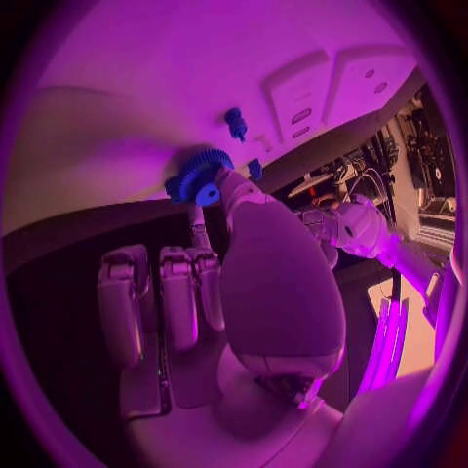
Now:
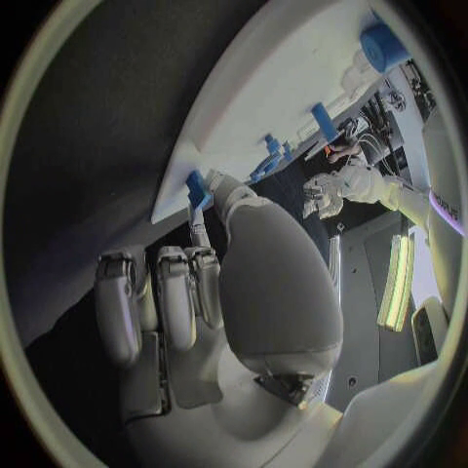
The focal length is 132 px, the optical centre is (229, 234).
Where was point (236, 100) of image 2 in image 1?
out of view
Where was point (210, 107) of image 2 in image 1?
out of view
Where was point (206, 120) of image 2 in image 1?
out of view
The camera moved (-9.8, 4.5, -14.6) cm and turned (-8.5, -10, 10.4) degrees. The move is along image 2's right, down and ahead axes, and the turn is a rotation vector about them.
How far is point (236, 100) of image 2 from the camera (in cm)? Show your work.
In image 1: out of view, so can't triangulate
Estimated depth ≈ 5.3 cm
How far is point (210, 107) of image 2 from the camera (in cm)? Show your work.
In image 1: out of view, so can't triangulate
Estimated depth ≈ 5.7 cm
